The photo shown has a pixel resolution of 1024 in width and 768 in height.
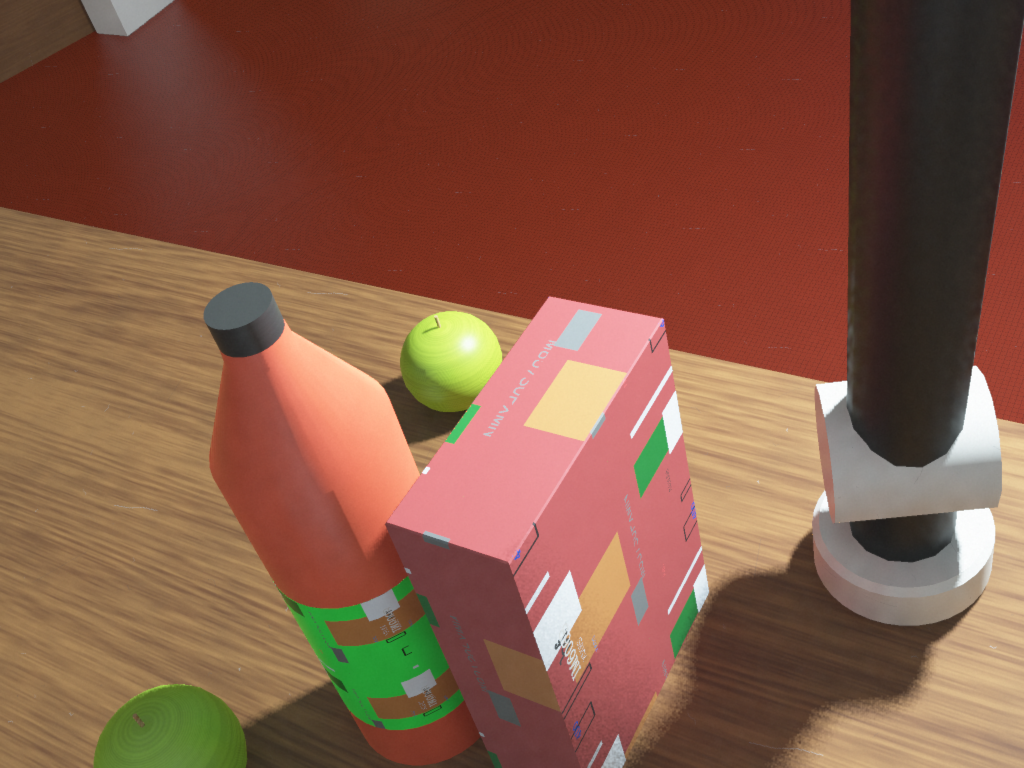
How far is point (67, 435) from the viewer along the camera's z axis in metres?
0.952

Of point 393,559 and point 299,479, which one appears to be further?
point 393,559

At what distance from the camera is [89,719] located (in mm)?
747

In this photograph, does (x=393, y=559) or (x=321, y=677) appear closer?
(x=393, y=559)

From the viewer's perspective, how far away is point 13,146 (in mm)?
2876

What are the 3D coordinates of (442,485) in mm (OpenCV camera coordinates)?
(-30, 44, 517)

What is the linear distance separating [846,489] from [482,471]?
0.682 ft

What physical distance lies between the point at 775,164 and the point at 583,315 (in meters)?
1.692

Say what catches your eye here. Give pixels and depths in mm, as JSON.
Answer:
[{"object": "bottle", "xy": [326, 518], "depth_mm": 526}]

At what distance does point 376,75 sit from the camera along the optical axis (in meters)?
2.740

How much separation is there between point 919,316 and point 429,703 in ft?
1.060

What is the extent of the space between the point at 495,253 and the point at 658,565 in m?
1.566

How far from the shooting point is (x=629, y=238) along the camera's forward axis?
6.900 ft

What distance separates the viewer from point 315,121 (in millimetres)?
2647

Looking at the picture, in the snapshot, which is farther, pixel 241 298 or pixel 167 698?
pixel 167 698

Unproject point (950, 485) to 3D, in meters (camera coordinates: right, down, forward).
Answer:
(0.223, 0.052, 0.603)

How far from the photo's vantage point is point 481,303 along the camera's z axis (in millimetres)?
2061

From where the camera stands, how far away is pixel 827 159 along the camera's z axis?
7.037 ft
